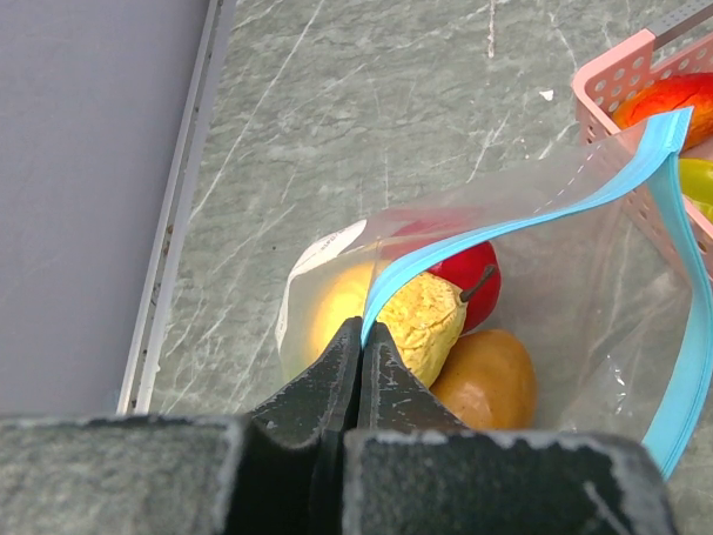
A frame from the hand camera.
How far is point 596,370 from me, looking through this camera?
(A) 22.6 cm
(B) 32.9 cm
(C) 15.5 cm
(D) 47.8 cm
B
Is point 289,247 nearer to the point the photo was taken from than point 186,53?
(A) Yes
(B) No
A
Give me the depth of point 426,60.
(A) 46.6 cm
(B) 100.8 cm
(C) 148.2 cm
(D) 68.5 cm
A
